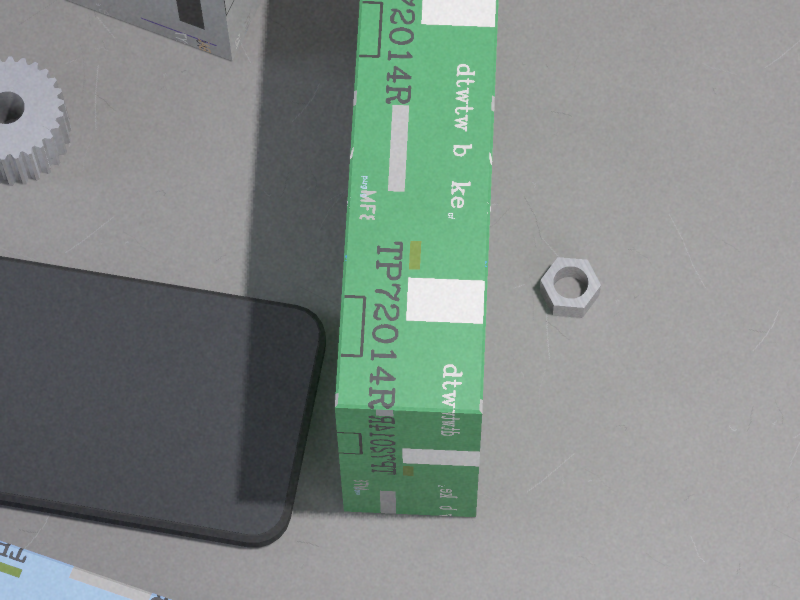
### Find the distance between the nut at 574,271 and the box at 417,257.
105 mm

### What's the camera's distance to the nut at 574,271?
830 mm

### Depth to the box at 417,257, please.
737 mm

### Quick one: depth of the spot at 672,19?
868 mm

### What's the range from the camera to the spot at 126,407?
810 mm

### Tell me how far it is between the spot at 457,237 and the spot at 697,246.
125 mm

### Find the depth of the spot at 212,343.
818 mm

